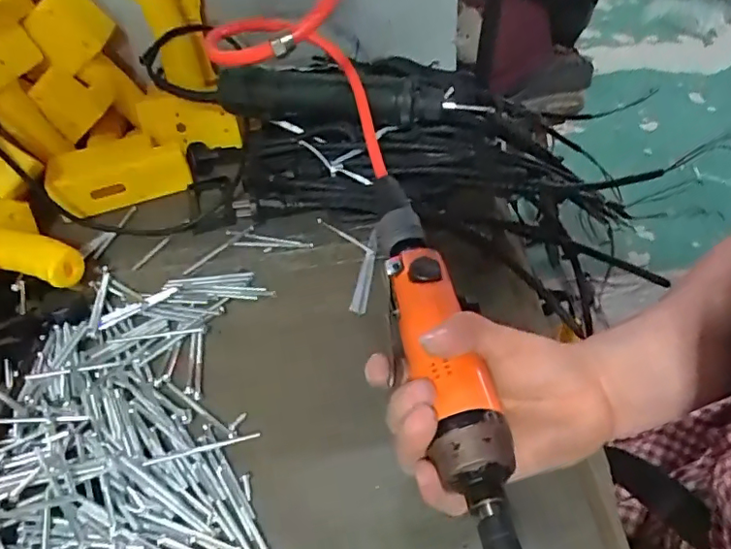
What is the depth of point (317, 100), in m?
0.497
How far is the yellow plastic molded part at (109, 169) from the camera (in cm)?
53.5
